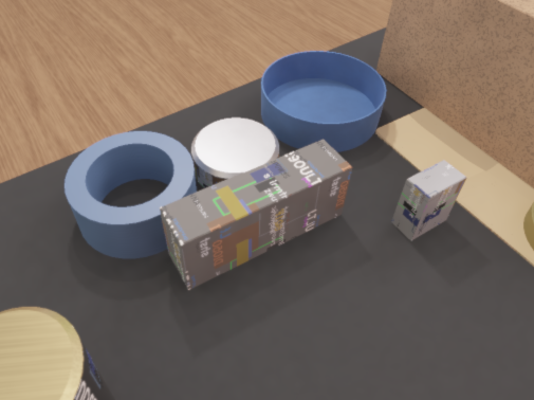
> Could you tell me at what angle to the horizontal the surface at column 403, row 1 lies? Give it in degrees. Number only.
90
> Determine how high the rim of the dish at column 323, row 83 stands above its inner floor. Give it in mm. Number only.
38
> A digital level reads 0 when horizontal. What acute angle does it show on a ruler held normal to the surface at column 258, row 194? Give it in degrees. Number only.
90
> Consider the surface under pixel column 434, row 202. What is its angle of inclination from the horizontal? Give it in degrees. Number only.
89
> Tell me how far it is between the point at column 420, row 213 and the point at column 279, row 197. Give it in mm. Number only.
120
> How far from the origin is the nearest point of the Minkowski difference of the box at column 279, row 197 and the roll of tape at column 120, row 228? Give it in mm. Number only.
6
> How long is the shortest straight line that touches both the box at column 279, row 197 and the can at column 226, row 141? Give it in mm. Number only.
18
